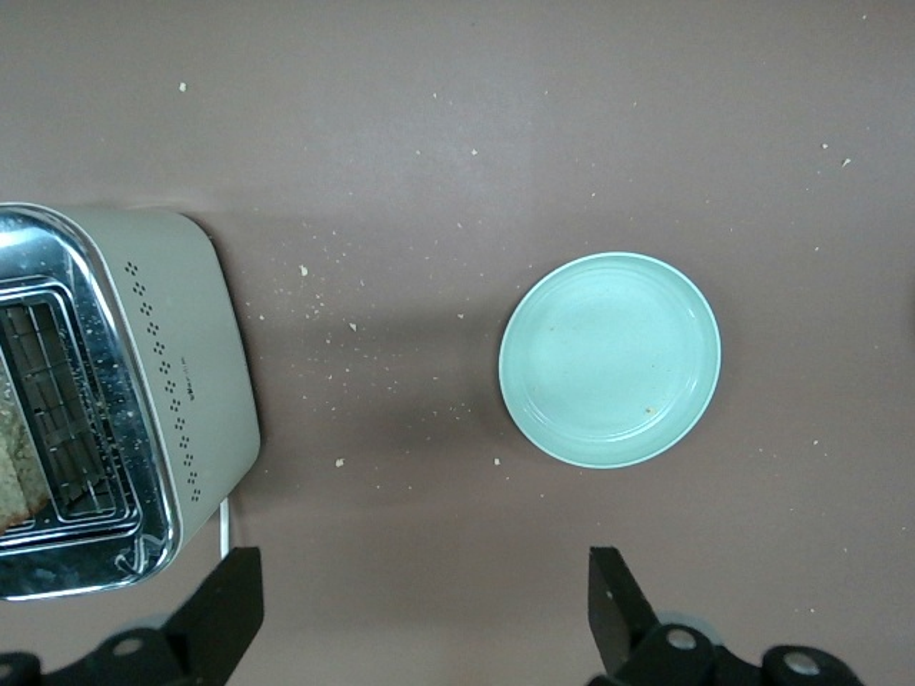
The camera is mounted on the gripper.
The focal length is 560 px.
From where the picture was taken, the toaster is about thirteen inches away.
Measured from the fingertips, the bread is twelve inches away.
To be in line with the plate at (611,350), the fingertips should slide six inches to the right.
In the photo, the toaster is found to the left of the gripper.
